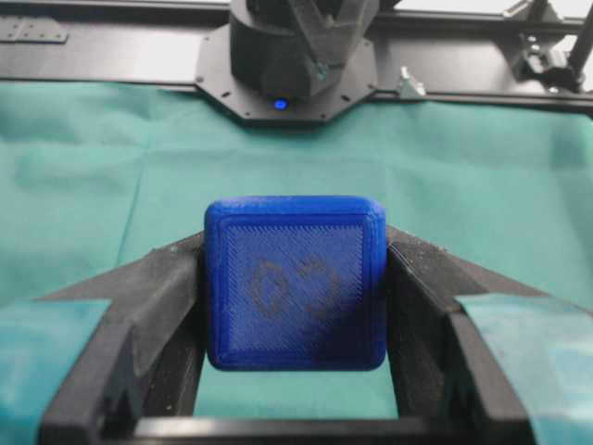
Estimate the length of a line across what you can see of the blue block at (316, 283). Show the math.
Actual span ≈ 4.2 cm
Edge pixels: (208, 283), (381, 283)
Span in pixels = 381 − 208 = 173 px
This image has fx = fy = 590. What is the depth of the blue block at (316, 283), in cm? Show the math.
Depth = focal length × actual span ÷ span in pixels = 590 × 4.2 ÷ 173 = 14.3 cm
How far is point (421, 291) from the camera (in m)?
0.12
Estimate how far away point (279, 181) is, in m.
0.57
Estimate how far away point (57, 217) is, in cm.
53.3
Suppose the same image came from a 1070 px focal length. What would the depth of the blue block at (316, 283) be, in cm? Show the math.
Depth = focal length × actual span ÷ span in pixels = 1070 × 4.2 ÷ 173 = 26.0 cm
